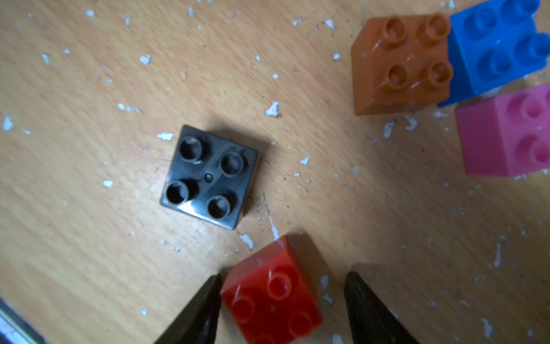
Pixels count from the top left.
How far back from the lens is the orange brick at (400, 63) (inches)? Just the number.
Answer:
2.9
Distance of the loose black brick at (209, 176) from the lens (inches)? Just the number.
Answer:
3.1
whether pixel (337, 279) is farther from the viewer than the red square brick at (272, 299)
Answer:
yep
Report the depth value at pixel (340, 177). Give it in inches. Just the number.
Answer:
3.8
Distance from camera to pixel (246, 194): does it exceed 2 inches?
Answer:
yep
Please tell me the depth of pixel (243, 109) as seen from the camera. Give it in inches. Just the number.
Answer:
3.8
